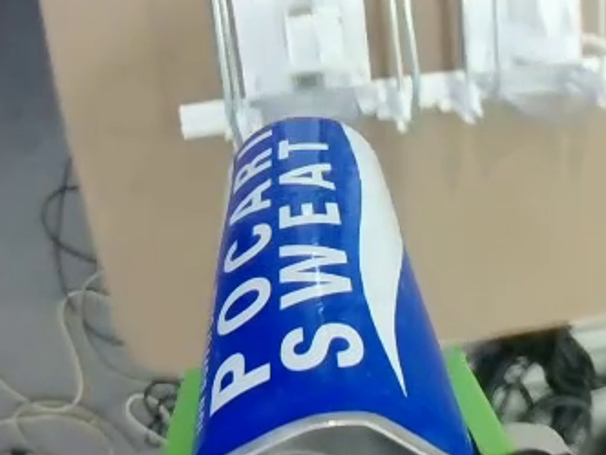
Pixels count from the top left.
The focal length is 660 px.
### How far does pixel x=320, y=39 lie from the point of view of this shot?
~32.2 cm

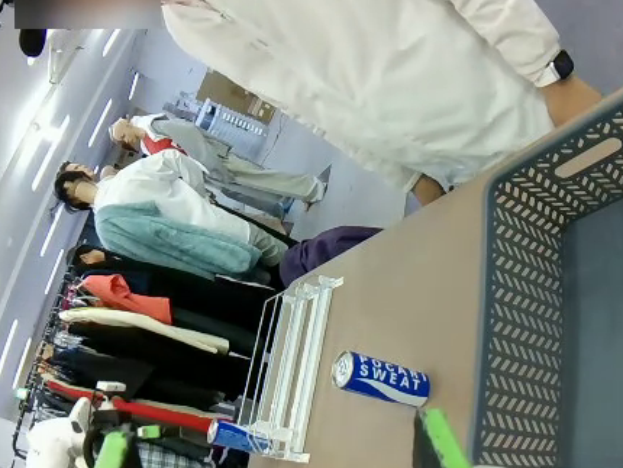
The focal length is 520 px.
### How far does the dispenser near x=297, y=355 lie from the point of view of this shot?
~112.1 cm

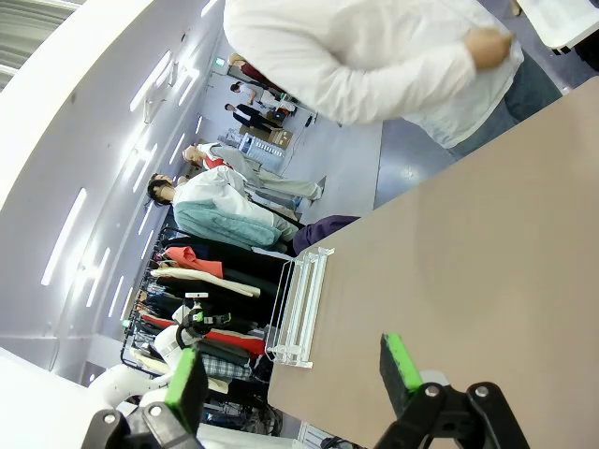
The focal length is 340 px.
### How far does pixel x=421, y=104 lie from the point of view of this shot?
~57.1 cm

